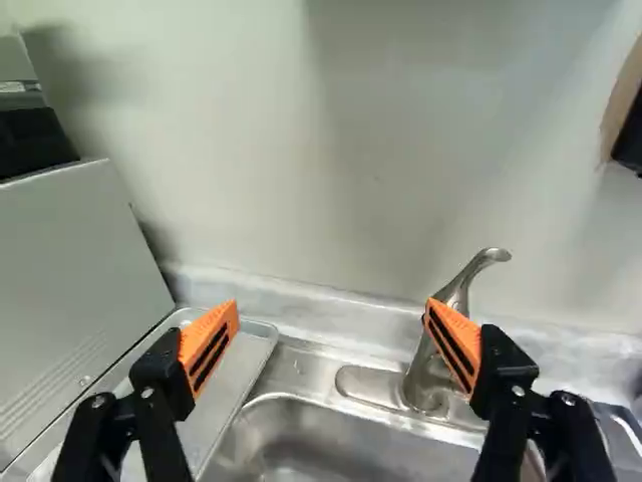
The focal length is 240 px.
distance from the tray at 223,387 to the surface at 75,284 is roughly 0.247 m
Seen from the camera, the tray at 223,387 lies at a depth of 0.368 m.
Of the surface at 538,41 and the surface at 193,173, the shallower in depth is the surface at 538,41.
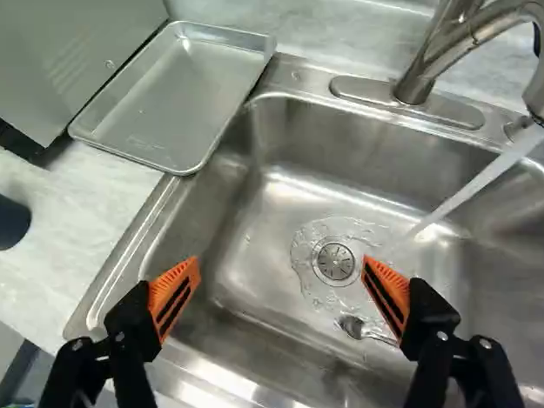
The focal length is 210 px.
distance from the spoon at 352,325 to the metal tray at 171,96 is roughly 0.544 m
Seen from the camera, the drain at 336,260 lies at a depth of 0.448 m.
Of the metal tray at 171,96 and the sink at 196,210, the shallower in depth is the sink.
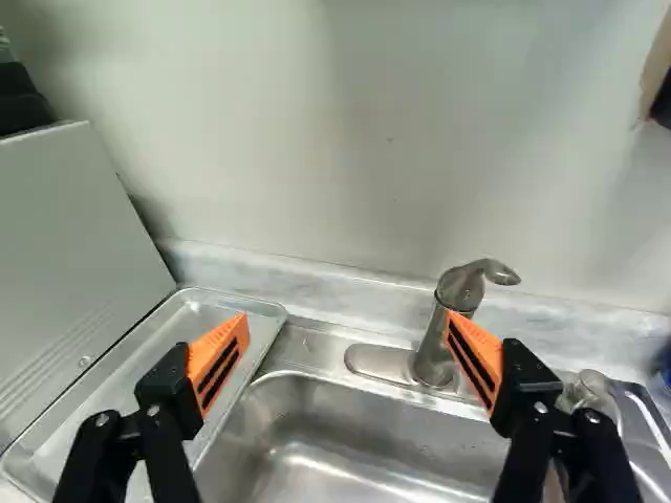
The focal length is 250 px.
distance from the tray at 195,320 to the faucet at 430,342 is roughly 0.403 m
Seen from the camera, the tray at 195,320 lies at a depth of 0.449 m.
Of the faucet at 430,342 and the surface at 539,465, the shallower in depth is the surface at 539,465.
